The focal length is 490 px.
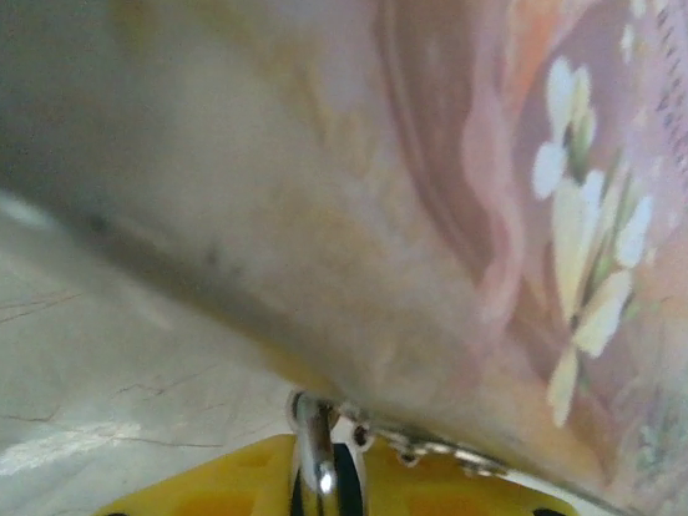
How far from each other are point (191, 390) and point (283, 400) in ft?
0.10

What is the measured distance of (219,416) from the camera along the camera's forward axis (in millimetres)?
125

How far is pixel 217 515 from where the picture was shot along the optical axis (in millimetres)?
69

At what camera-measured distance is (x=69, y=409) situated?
9.9 cm

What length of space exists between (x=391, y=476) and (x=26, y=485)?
77 mm

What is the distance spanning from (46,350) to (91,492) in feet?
0.12

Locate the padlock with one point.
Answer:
[310,438]

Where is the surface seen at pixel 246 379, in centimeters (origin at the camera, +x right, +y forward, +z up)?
(-2.6, 12.9, -3.2)

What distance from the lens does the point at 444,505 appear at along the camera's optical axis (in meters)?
0.07

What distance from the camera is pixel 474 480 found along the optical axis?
0.07 metres

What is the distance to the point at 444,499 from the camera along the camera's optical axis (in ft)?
0.22

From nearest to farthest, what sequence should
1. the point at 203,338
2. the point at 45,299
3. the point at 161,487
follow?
1. the point at 161,487
2. the point at 45,299
3. the point at 203,338

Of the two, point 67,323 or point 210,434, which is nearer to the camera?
point 67,323

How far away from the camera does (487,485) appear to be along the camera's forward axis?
0.227 feet

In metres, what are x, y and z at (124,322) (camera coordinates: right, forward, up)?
(-0.048, 0.104, -0.014)

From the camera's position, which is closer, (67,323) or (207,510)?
(207,510)

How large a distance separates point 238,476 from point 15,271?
0.189ft

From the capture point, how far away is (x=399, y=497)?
0.07 m
